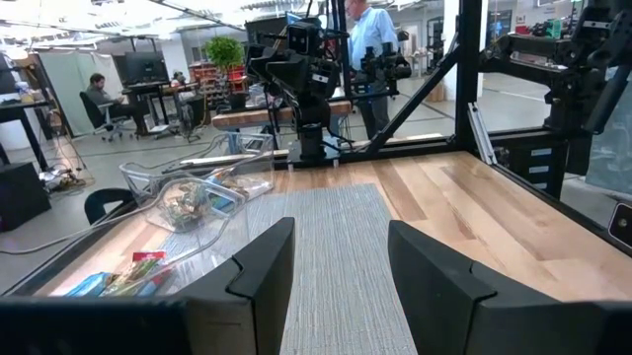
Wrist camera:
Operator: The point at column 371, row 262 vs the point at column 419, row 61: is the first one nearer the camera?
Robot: yes
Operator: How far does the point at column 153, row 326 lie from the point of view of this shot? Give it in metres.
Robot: 0.03 meters
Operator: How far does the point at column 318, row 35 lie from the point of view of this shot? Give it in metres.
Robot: 0.57 meters
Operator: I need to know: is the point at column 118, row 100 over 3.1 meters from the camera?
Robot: yes
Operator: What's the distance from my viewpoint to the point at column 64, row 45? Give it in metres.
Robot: 4.45 meters
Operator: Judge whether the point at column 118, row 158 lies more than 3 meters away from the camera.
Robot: yes
